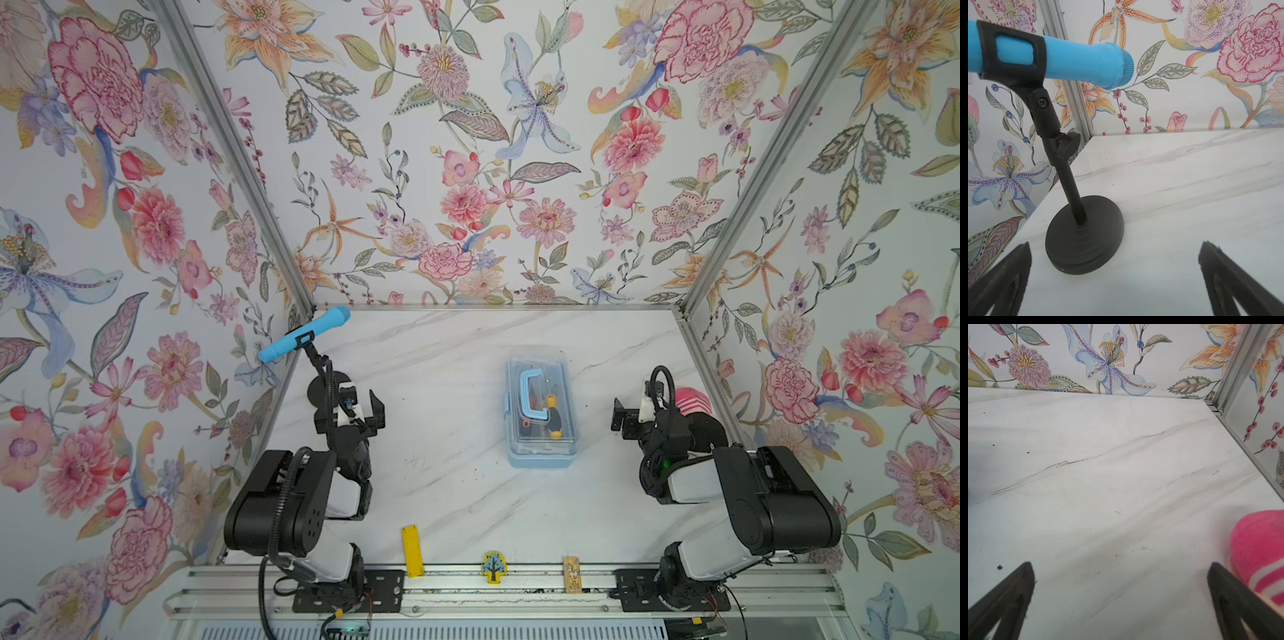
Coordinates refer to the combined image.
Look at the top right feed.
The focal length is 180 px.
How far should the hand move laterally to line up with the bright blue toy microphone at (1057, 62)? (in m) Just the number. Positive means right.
-0.051
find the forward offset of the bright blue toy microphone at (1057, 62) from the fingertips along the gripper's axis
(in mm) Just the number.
119
